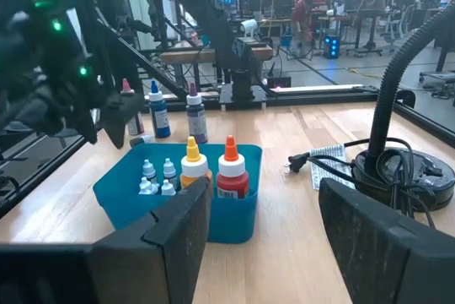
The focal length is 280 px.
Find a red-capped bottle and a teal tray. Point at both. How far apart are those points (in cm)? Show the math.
Red-capped bottle: pixel (232, 176), depth ~ 27.1 cm
Teal tray: pixel (125, 205), depth ~ 28.5 cm
Difference in the image plane ~ 11.6 cm
Depth difference = 28.5 - 27.1 = 1.4 cm
Total distance = sqrt(difference in the image plane**2 + depth difference**2) = sqrt(11.6**2 + 1.4**2) = 11.7 cm
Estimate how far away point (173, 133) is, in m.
0.61
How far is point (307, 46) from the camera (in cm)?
398.3
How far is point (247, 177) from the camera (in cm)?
27.7
